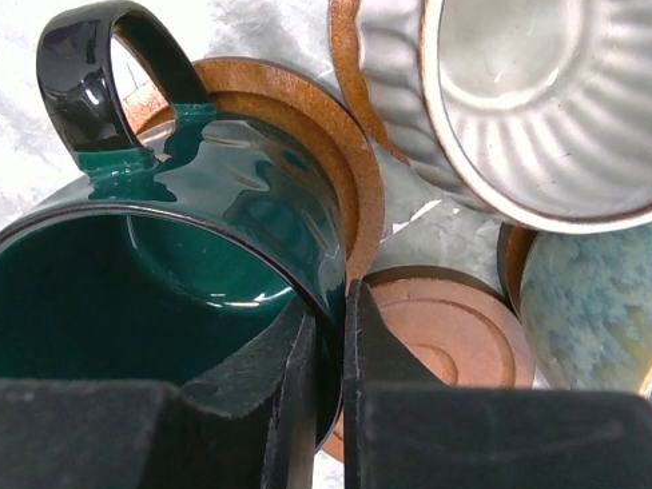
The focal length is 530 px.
In this photo, of the spot at pixel column 336, row 142 and the spot at pixel column 413, row 3, the more distant one is the spot at pixel column 336, row 142.
Along the camera's viewing axis, the spot at pixel column 225, row 234 is 10 centimeters out.
The spot at pixel column 62, row 229 is at a depth of 14 centimeters.
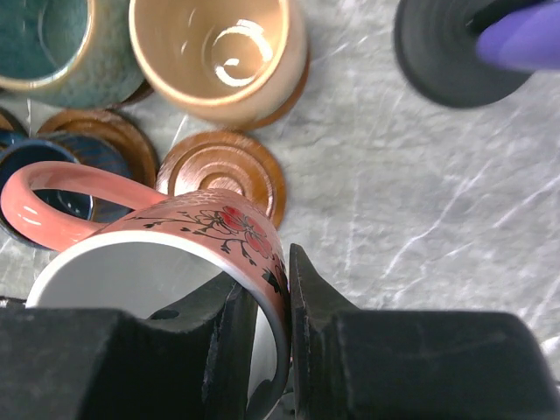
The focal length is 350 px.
In this photo, of the spot at pixel column 190, row 278 and the spot at pixel column 212, row 24, the more distant one is the spot at pixel column 212, row 24.
Along the camera's viewing axis, the spot at pixel column 145, row 54 is 18 centimeters out.
The spot at pixel column 129, row 43 is at a depth of 21 centimeters.
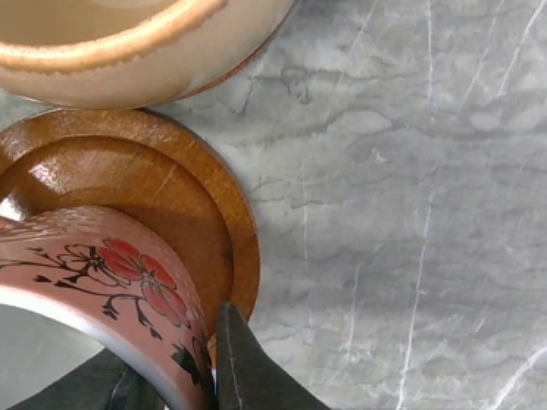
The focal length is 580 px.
In this photo, of the spot at pixel column 375, row 387 and the spot at pixel column 41, row 147, the more distant one is the spot at pixel column 375, row 387.
Along the camera's viewing axis, the spot at pixel column 90, row 199 is 19 centimeters out.
The spot at pixel column 471, row 247 is at a depth of 21 centimeters.
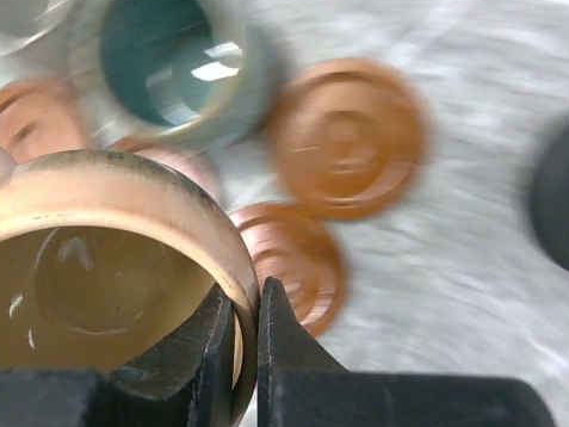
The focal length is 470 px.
Along the camera's viewing axis, the spot at pixel column 388, row 190 is 32 centimeters out.
The spot at pixel column 527, row 144 is at a depth of 31 centimeters.
